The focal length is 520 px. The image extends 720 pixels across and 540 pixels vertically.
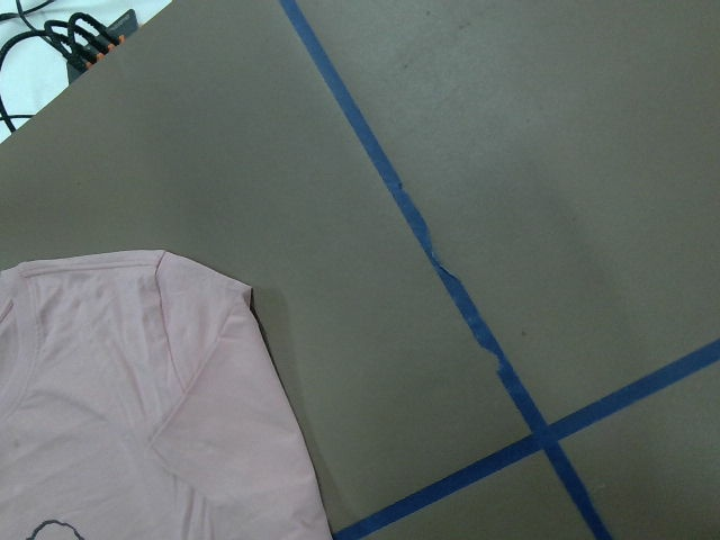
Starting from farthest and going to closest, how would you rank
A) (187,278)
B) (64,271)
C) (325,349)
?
(64,271) > (187,278) > (325,349)

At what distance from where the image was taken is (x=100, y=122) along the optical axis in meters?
0.414

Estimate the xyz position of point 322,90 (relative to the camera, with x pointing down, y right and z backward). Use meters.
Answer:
(-0.124, -0.027, -0.362)

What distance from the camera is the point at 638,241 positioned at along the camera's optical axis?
0.298 metres

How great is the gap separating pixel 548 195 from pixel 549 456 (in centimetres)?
15.4

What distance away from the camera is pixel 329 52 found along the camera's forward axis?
36.3 centimetres

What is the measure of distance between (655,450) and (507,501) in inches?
3.41

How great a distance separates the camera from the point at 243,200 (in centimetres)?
37.3

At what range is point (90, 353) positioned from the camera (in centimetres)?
39.7

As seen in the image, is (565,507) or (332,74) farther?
(332,74)

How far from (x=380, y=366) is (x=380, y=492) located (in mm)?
78

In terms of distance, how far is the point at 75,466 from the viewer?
15.45 inches

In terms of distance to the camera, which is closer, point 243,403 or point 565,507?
point 565,507

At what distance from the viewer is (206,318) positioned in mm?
371

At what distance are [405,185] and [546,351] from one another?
135 mm

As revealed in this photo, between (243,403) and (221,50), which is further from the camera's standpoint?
(221,50)

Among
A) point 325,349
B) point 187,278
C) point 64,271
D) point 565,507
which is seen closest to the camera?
point 565,507

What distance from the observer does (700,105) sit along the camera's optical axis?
294 millimetres

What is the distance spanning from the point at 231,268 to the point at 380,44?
0.186 m

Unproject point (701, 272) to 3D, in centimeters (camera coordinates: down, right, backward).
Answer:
(0.2, 18.8, -28.8)

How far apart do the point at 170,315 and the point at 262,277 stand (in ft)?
0.254

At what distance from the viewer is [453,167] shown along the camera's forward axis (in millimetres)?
331

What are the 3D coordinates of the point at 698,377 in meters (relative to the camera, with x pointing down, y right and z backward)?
(0.060, 0.184, -0.284)
